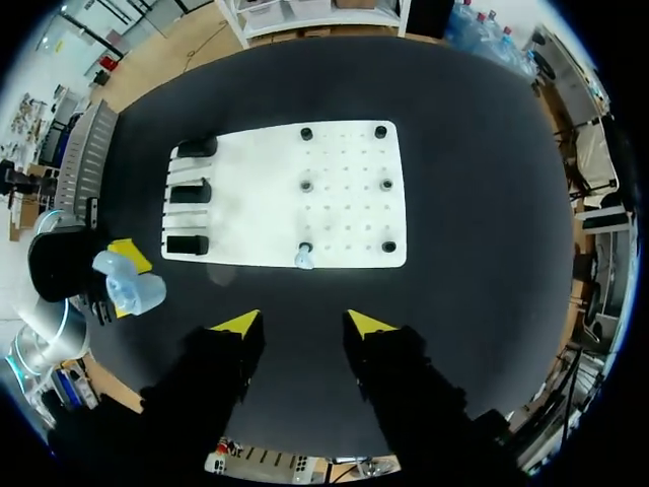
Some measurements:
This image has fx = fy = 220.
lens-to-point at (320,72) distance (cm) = 22.6
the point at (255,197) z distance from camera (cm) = 22.3
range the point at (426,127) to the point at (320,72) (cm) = 15.5
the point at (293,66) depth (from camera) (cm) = 23.3
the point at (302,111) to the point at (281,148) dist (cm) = 5.9
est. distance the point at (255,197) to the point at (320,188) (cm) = 7.1
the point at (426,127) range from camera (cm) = 20.5
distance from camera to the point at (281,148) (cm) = 22.1
